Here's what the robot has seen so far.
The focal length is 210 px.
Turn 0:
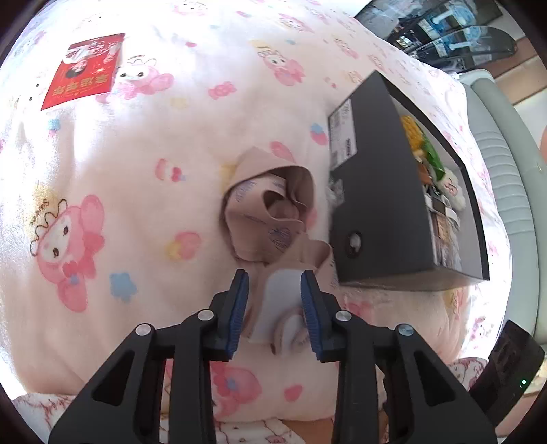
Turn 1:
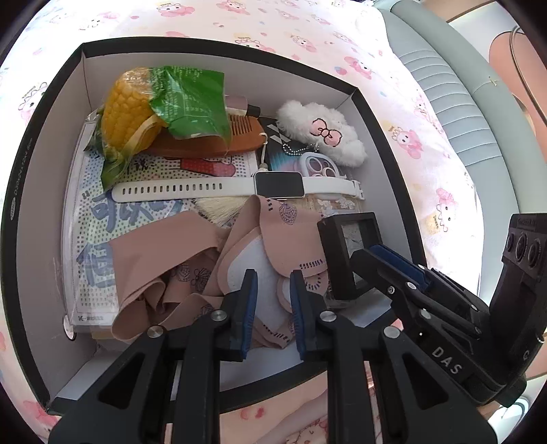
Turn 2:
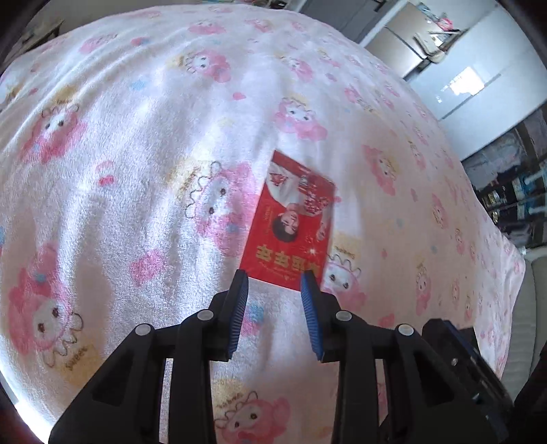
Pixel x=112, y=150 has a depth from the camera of 5.7 inches.
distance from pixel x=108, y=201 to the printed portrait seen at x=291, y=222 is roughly 6.9 inches
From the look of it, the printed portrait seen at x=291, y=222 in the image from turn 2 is 8.3 inches from the camera.
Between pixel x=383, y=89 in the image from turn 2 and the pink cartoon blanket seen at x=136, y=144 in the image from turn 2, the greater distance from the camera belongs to pixel x=383, y=89 in the image from turn 2.
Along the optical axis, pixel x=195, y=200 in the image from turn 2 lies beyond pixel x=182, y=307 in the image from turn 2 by 1.2 inches.
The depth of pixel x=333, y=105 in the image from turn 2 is 12.6 inches.
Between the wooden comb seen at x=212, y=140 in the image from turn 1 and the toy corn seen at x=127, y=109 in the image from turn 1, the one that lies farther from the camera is the wooden comb.
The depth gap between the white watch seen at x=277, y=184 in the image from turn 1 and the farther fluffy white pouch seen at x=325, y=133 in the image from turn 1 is 1.2 inches.
